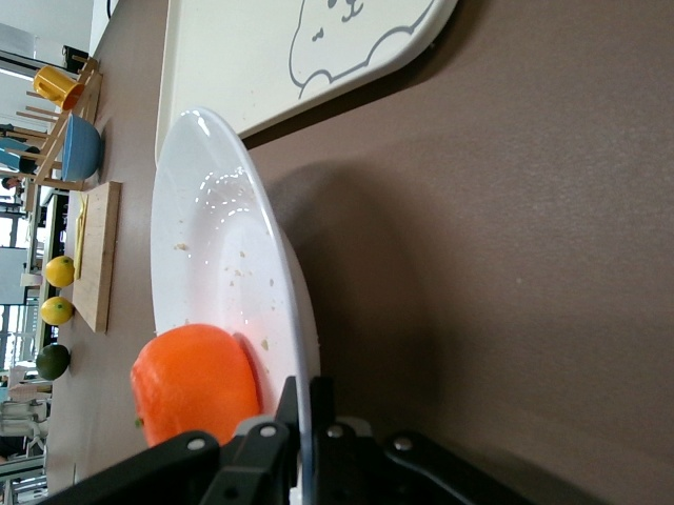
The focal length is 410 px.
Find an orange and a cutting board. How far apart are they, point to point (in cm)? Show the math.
Orange: at (193, 379), depth ≈ 19.2 cm
Cutting board: at (92, 286), depth ≈ 68.5 cm
Offset across the image ≈ 35.0 cm
Depth offset = 68.5 − 19.2 = 49.3 cm
Distance = √(offset across the image² + depth offset²) = √(35.0² + 49.3²) = 60.5 cm
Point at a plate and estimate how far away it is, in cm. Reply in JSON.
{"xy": [223, 260], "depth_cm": 25.6}
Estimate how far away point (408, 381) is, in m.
0.16
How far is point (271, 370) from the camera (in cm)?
20.8
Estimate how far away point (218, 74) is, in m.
0.34
